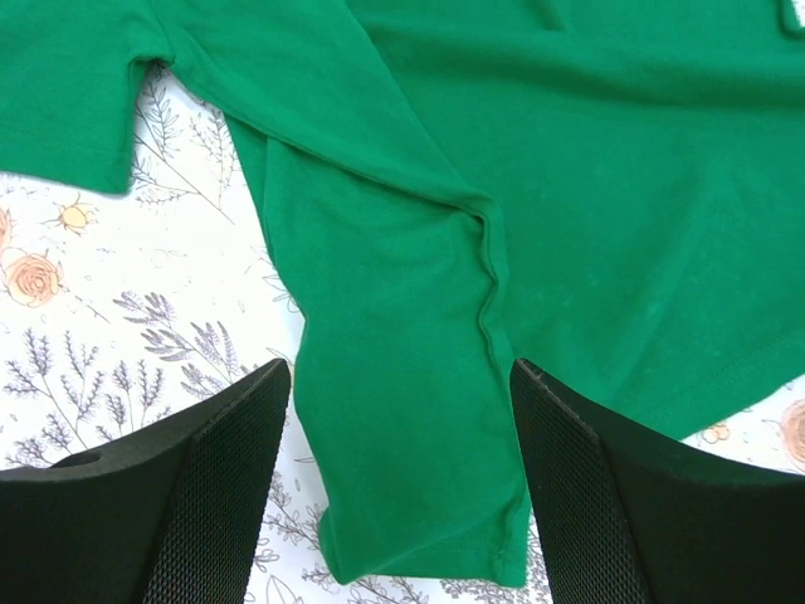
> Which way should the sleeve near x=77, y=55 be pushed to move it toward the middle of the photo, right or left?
right
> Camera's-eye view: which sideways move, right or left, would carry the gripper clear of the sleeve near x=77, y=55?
right
